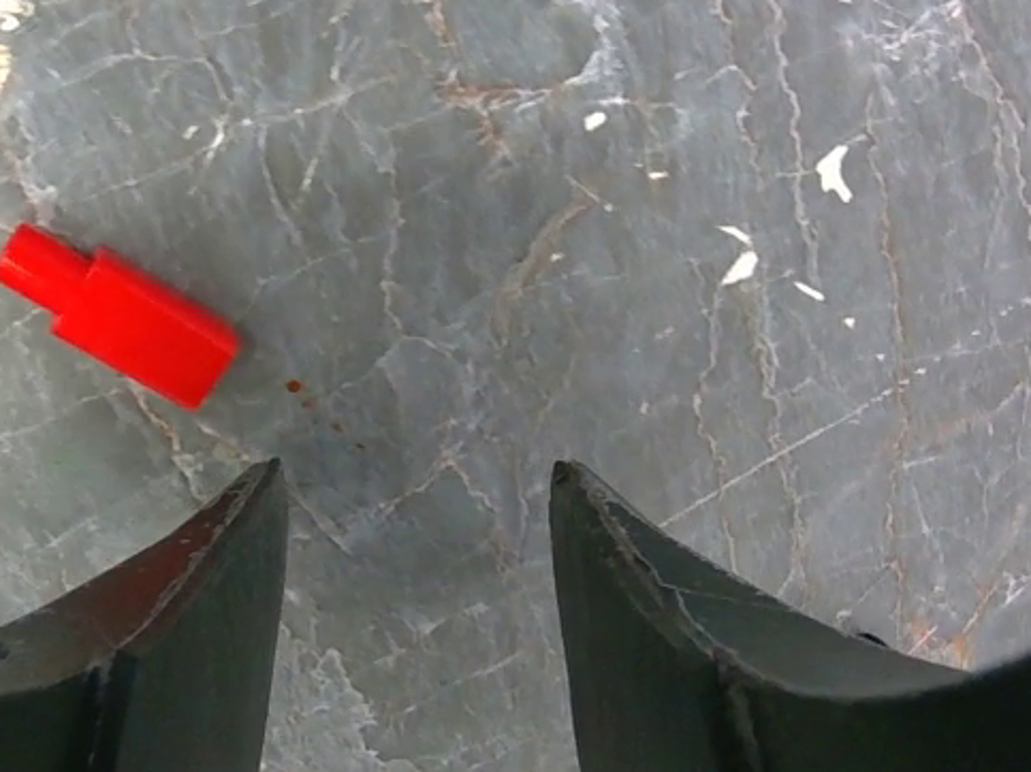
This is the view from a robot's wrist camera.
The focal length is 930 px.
> Sanity check: how long is the red cap really?
3.4 cm
> How wide do my fingers need to spread to hold the red cap?
1.3 cm
> Camera distance of the red cap?
13.0 cm
